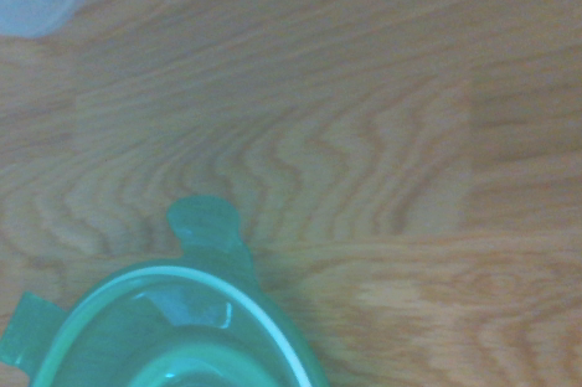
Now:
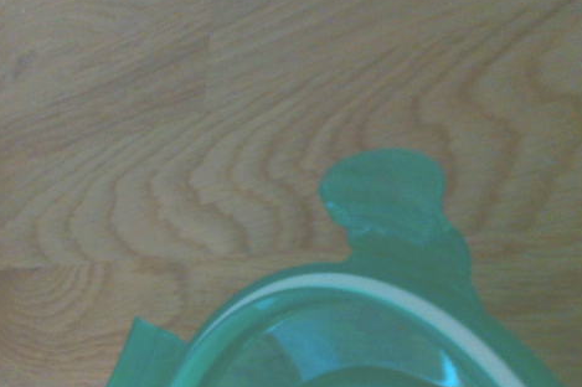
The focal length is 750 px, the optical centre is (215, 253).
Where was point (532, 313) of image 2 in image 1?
[274, 289]
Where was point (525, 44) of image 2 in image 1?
[269, 133]
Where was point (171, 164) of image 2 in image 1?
[49, 188]
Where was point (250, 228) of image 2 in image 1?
[109, 237]
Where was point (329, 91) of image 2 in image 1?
[160, 147]
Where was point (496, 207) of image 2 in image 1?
[256, 228]
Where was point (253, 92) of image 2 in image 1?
[109, 142]
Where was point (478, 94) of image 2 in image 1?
[245, 160]
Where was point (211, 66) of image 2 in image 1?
[77, 119]
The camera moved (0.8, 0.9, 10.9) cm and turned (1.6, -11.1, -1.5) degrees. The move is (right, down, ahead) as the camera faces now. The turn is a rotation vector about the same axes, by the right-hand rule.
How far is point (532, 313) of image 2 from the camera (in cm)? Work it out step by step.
Same point in image 1: (274, 289)
Lens distortion: small
Without the rotation = (274, 289) rotated by (-1.6, 11.1, 1.5) degrees = (423, 315)
Shift in x = 423 − 532 = -109 px
Pixels from centre = 423 − 215 = 208 px
Depth = (focal length × move right − pixels from centre × move ahead) ÷ shift = (750 × 0.8 − 208 × 10.9) ÷ (-109) = (600 − 2267.2) ÷ (-109) = -1667.2 ÷ (-109) = 15.3 cm
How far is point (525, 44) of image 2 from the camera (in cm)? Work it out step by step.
Same point in image 1: (269, 133)
Lens distortion: small
Without the rotation = (269, 133) rotated by (-1.6, 11.1, 1.5) degrees = (421, 154)
Shift in y = 154 − 44 = 110 px
Pixels from centre = 154 − 253 = -99 px
Depth = (focal length × move down − pixels from centre × move ahead) ÷ shift = (750 × 0.9 − (-99) × 10.9) ÷ 110 = (675 − (-1079.1)) ÷ 110 = 1754.1 ÷ 110 = 15.9 cm
